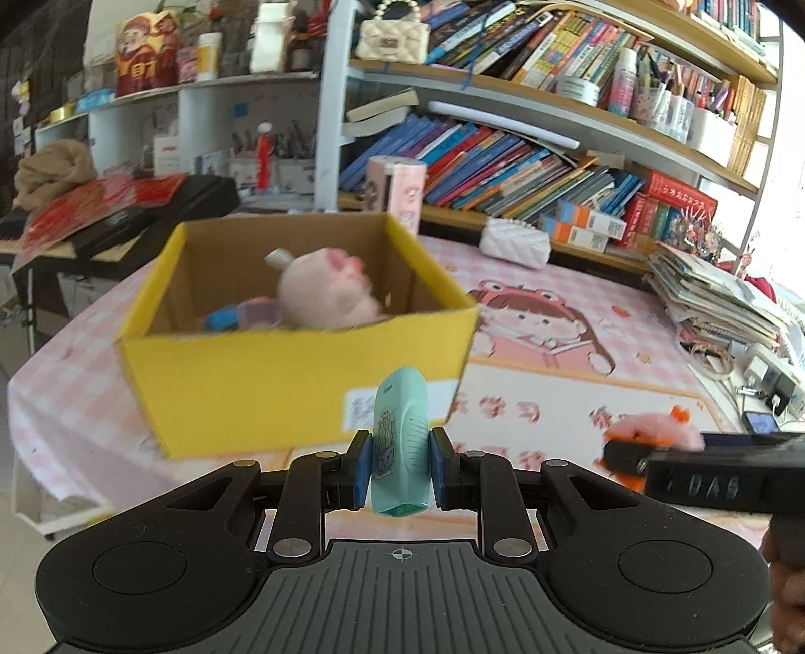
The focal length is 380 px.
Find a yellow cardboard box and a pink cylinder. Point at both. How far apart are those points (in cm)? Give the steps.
Yellow cardboard box: at (282, 382), depth ≈ 23.4 cm
Pink cylinder: at (397, 193), depth ≈ 47.8 cm
Difference across the image ≈ 24.1 cm
Depth difference = 47.8 - 23.4 = 24.4 cm
Straight-line distance = sqrt(difference across the image^2 + depth difference^2) = sqrt(24.1^2 + 24.4^2) = 34.3 cm
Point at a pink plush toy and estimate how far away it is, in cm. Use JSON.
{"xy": [326, 293], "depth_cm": 29.0}
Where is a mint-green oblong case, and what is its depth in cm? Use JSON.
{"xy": [402, 442], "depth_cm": 12.8}
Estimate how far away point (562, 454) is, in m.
0.310
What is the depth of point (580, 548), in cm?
5.6
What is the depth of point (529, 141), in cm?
64.9
